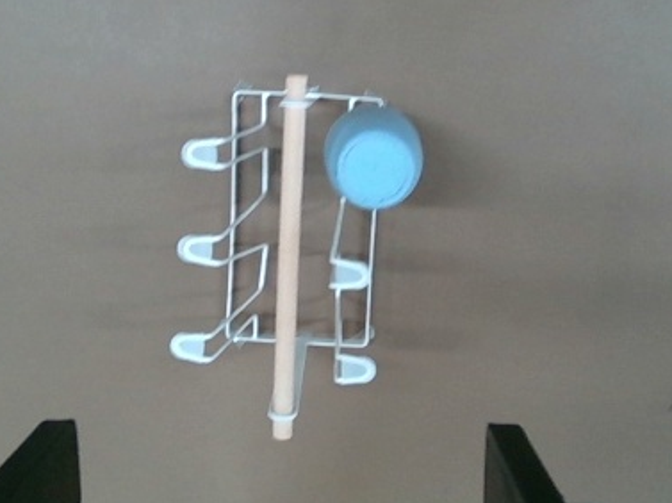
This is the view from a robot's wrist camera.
Measured along the approach axis, the fingertips are short of the blue cup at (373, 150) by 29.9 centimetres.
Centering the claw on the blue cup at (373, 150) means moving it 4.2 centimetres right and 7.1 centimetres up.
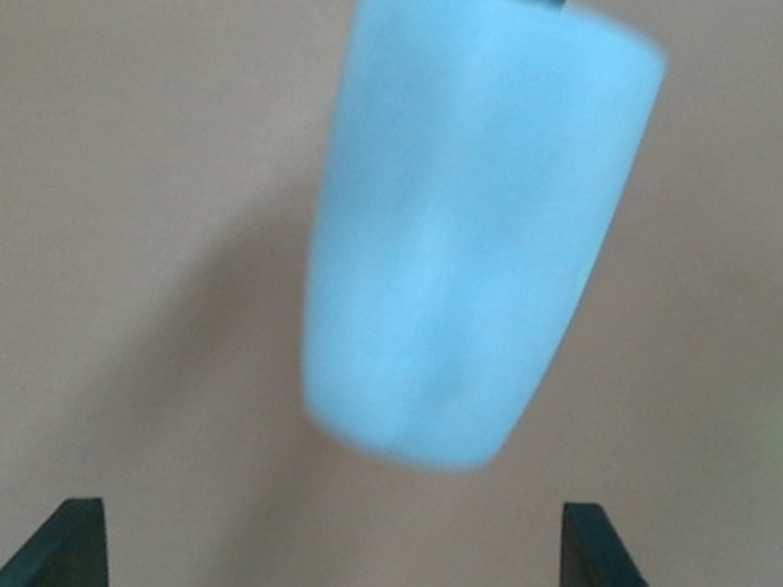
Measured along the approach axis, the fingertips are short of the blue cup at (492, 106) by 3.7 centimetres.
Centering the claw on the blue cup at (492, 106) means moving it 3.8 centimetres right and 9.7 centimetres up.
